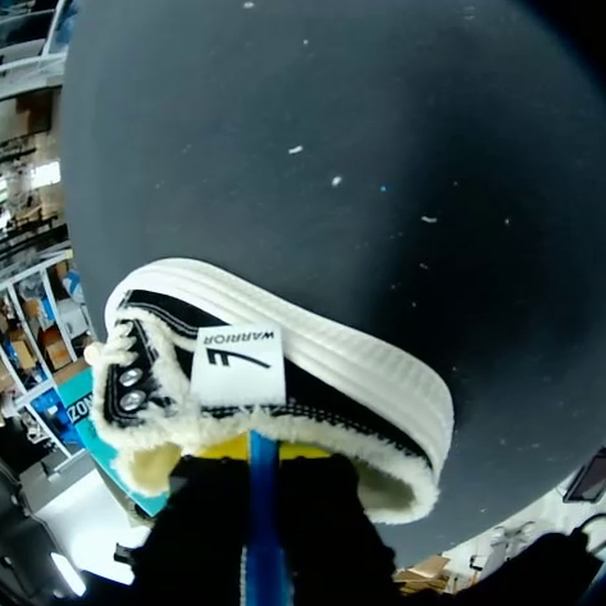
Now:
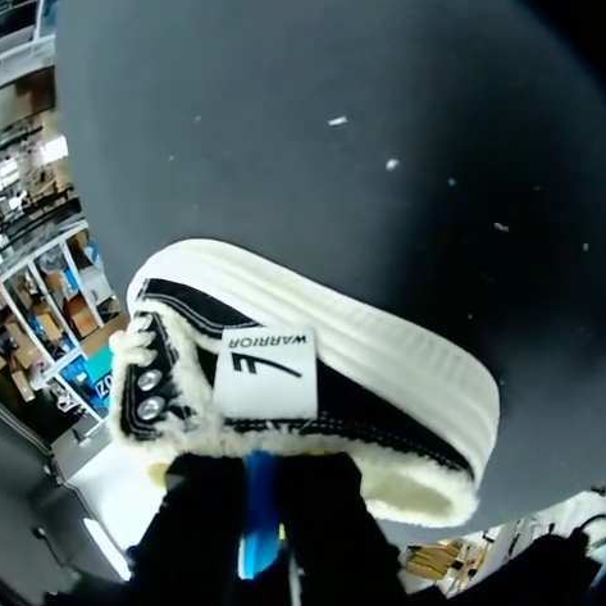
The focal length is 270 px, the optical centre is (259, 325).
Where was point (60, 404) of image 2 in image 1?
[30, 435]
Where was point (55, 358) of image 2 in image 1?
[27, 387]
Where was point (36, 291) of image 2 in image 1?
[13, 316]
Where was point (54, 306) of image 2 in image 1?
[29, 334]
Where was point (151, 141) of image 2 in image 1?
[141, 167]
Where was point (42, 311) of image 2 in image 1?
[18, 338]
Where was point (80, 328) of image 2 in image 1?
[53, 360]
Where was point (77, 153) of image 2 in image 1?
[71, 171]
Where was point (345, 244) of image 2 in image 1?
[309, 258]
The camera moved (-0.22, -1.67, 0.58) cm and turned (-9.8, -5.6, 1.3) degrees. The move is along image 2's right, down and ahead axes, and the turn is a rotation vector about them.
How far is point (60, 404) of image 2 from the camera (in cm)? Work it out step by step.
Same point in image 1: (30, 435)
Lens distortion: too large to triangulate
Depth by eye ≈ 289.0 cm
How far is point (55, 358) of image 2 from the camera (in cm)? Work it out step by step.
Same point in image 1: (27, 387)
Lens distortion: too large to triangulate
Depth by eye ≈ 244.6 cm
